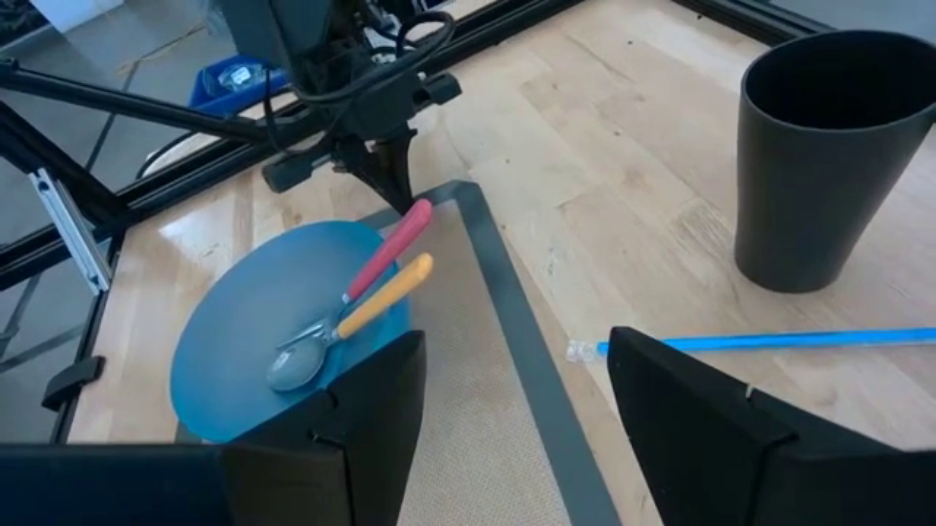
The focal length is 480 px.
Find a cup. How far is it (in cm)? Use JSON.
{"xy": [837, 116], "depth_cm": 25.0}
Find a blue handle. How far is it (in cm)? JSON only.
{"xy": [879, 336], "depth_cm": 25.5}
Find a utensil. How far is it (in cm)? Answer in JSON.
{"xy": [297, 364], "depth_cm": 35.4}
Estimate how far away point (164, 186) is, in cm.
61.4
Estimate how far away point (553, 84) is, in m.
0.51
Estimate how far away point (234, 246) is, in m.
0.51
